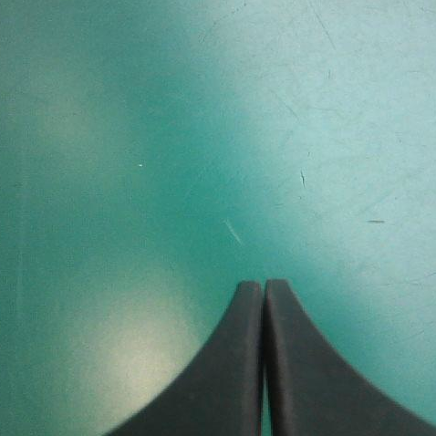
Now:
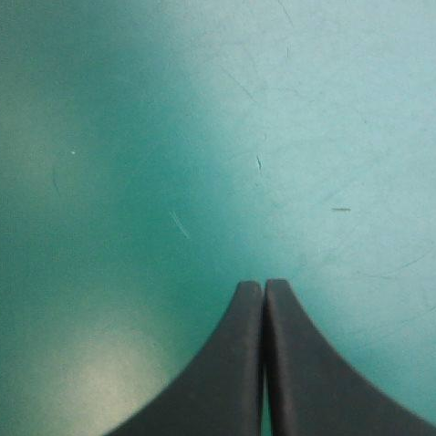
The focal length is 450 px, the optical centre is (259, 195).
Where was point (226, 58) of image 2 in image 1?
[273, 79]
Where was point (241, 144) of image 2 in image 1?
[286, 160]
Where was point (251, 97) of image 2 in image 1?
[295, 116]
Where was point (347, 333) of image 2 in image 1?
[378, 331]
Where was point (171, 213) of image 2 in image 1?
[223, 221]
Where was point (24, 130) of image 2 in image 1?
[93, 144]
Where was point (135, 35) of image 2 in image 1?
[190, 56]
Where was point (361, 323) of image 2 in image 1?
[391, 323]
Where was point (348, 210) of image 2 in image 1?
[382, 222]
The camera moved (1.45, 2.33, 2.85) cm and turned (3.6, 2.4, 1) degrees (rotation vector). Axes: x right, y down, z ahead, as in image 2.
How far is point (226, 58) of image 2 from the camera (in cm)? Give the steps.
Match in image 1: (273, 79)
Lens distortion: small
Without the rotation = (273, 79) rotated by (-3.6, -2.4, -1) degrees = (252, 109)
Disparity in y = 109 - 58 = 51 px
Pixels from centre = 109 - 195 = -86 px
Depth = (focal length · move down - pixels from centre · move ahead) / disparity = (450 · 2.33 - (-86) · 2.85) / 51 = (1048.5 - (-245.1)) / 51 = 1293.6 / 51 = 25.4 cm
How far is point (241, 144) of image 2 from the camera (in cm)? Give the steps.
Match in image 1: (286, 160)
Lens distortion: small
Without the rotation = (286, 160) rotated by (-3.6, -2.4, -1) degrees = (267, 188)
Disparity in y = 188 - 144 = 44 px
Pixels from centre = 188 - 195 = -7 px
Depth = (focal length · move down - pixels from centre · move ahead) / disparity = (450 · 2.33 - (-7) · 2.85) / 44 = (1048.5 - (-19.95)) / 44 = 1068.45 / 44 = 24.3 cm
